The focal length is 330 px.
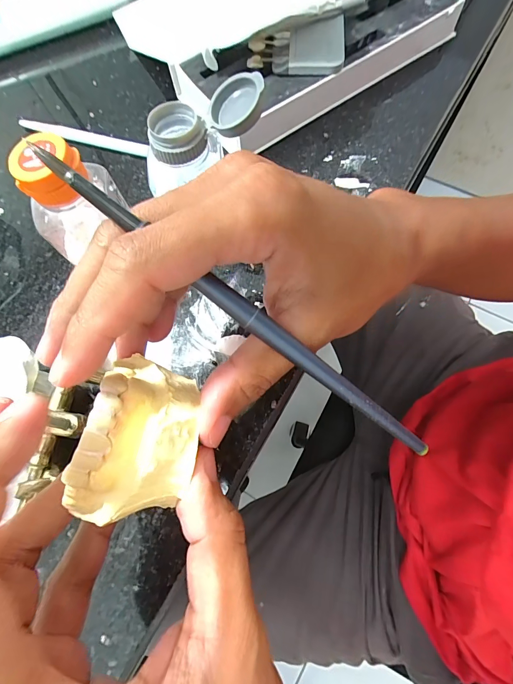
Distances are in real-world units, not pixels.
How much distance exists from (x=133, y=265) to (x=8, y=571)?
10.1cm

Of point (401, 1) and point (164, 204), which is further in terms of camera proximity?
point (401, 1)

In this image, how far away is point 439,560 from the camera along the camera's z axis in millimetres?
303

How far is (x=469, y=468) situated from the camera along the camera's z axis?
29.8 cm

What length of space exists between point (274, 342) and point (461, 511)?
0.928ft

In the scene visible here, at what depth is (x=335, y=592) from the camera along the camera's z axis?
0.36m

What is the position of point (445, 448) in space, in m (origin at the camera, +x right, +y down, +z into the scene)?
(0.186, 0.106, 0.326)

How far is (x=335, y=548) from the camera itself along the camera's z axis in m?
0.38

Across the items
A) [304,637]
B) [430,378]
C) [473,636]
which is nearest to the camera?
[473,636]

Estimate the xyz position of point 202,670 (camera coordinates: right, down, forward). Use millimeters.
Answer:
(-14, 87, 88)

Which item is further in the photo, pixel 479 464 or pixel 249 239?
pixel 479 464

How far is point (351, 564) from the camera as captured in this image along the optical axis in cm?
36.7

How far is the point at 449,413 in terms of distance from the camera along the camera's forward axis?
352 millimetres

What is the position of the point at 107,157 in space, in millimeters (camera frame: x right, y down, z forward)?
(-111, -138, 247)

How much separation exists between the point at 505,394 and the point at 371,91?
305mm

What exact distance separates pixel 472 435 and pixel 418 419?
2.49 inches

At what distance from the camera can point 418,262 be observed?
145 mm

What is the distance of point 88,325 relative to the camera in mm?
93

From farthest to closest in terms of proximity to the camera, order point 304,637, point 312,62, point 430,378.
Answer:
point 430,378, point 304,637, point 312,62

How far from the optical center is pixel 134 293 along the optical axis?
0.300 ft

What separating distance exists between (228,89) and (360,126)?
124mm

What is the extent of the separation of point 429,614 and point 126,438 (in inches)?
14.49

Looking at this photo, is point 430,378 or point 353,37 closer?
point 353,37
